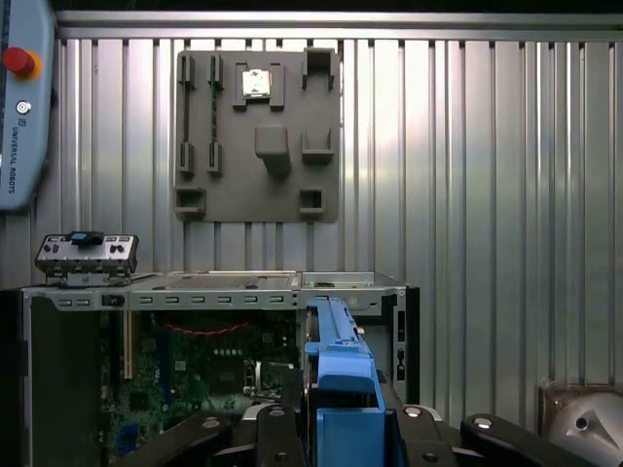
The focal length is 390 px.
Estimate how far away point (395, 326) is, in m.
0.33
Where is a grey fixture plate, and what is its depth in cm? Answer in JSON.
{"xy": [257, 135], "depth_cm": 34.9}
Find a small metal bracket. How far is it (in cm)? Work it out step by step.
Position in the image: (88, 255)
Edge pixels: (35, 259), (135, 259)
Size in the image = 135 − 35 = 100 px
Physical size ≈ 9.1 cm
Depth = focal length × physical size / size in the image = 390 × 9.1 / 100 = 35.5 cm
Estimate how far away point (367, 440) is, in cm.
11.4
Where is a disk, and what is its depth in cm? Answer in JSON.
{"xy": [341, 375], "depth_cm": 12.0}
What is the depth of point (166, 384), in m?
0.47
